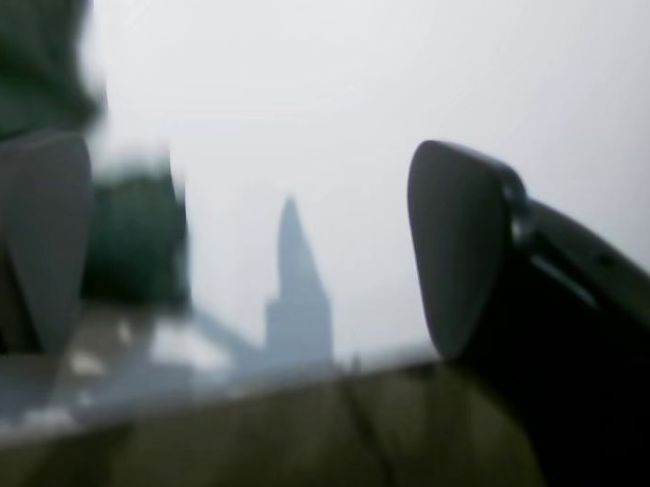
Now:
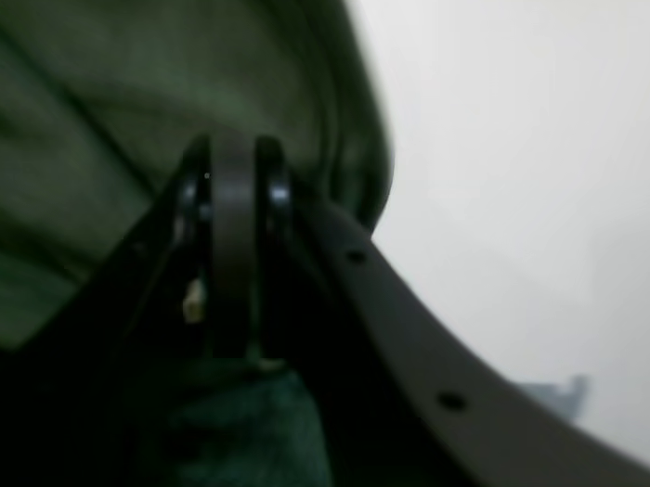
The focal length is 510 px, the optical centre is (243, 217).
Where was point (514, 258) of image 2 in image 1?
[126, 81]
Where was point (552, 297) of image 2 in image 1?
[161, 106]
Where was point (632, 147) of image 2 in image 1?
out of view
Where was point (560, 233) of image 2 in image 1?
[152, 58]
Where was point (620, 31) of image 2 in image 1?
out of view
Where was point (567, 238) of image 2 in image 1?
[158, 61]
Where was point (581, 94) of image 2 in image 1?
out of view
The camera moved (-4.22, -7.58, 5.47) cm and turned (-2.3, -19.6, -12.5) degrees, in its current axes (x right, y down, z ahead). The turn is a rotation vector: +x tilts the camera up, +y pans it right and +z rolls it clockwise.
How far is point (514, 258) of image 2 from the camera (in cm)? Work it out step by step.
In image 1: (126, 81)
Lens distortion: small
With the camera's turn undone = (126, 81) rotated by (2.3, 19.6, 12.5) degrees = (336, 57)
Parallax in y = 57 - 258 = -201 px
Pixels from centre = 57 - 217 = -160 px
Depth = (focal length · move down - pixels from centre · move ahead) / parallax = (510 · (-7.58) - (-160) · 5.47) / (-201) = (-3865.8 - (-875.2)) / (-201) = -2990.6 / (-201) = 14.9 cm
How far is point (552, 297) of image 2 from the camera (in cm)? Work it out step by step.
In image 1: (161, 106)
Lens distortion: small
With the camera's turn undone = (161, 106) rotated by (2.3, 19.6, 12.5) degrees = (365, 87)
Parallax in y = 87 - 297 = -210 px
Pixels from centre = 87 - 217 = -130 px
Depth = (focal length · move down - pixels from centre · move ahead) / parallax = (510 · (-7.58) - (-130) · 5.47) / (-210) = (-3865.8 - (-711.1)) / (-210) = -3154.7 / (-210) = 15.0 cm
